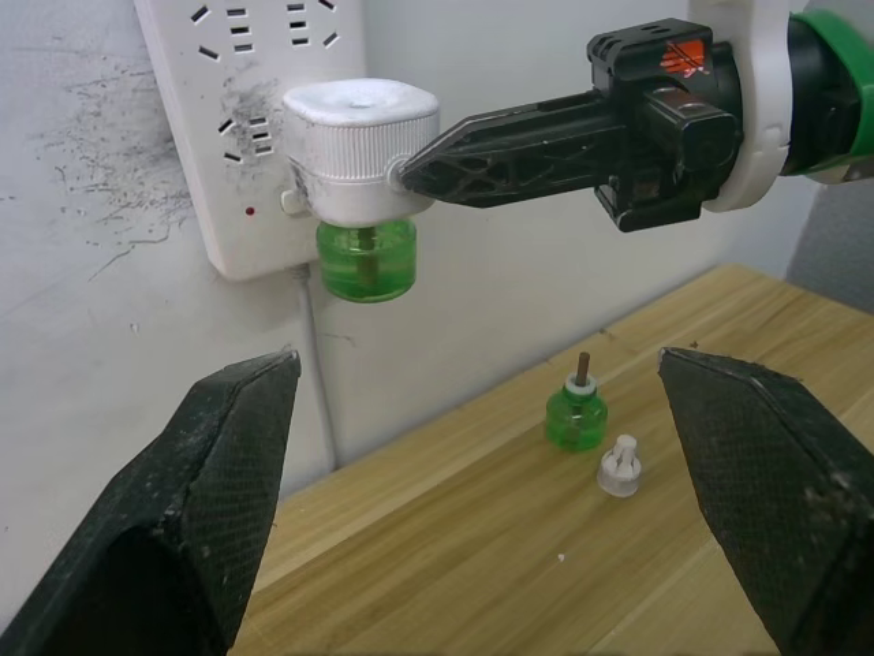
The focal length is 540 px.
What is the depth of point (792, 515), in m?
0.07
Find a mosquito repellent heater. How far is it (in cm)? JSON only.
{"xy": [357, 144], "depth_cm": 18.4}
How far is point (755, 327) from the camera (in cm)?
51.4
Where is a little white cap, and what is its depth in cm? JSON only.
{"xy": [619, 466], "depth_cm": 36.5}
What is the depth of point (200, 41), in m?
0.20
